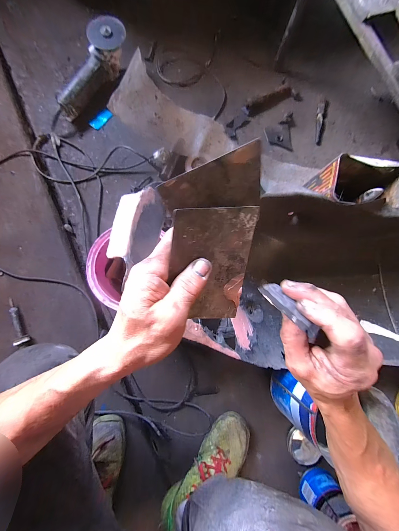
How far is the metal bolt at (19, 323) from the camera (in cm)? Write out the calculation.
Opposite edges: (11, 298), (17, 348)
Physical size: about 12.3 cm
Apparent size = sqrt((17 - 11)^2 + (348 - 298)^2) = 50 px
Focal length: about 210 px
Distance from the camera = focal length * physical size / apparent size = 210 * 12.3 / 50 = 51.7 cm
